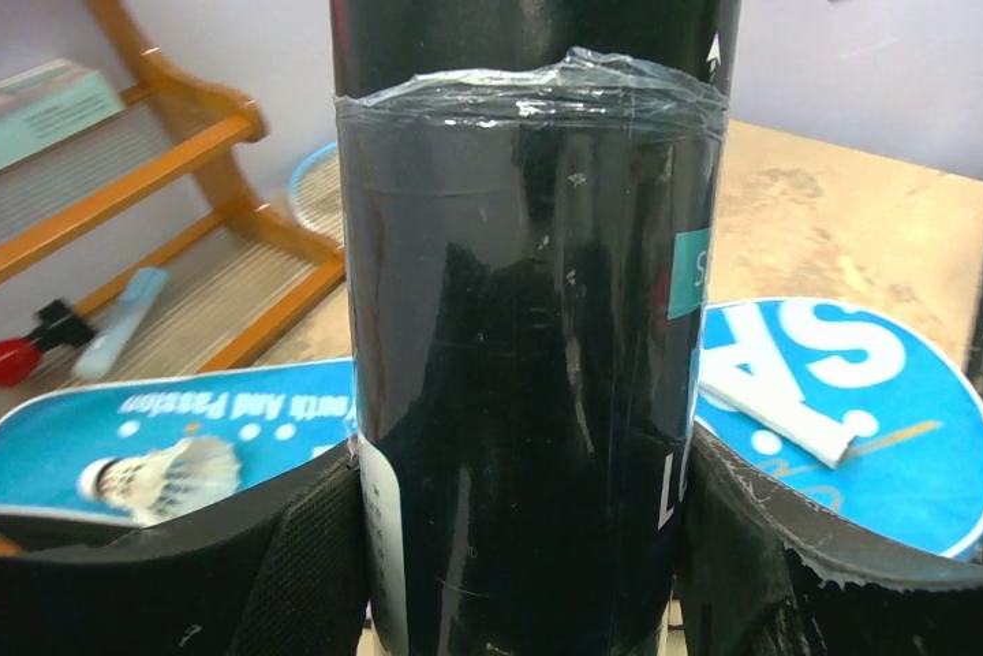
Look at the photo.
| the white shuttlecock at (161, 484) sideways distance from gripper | 23.3 cm to the left |
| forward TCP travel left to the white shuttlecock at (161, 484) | 8.3 cm |
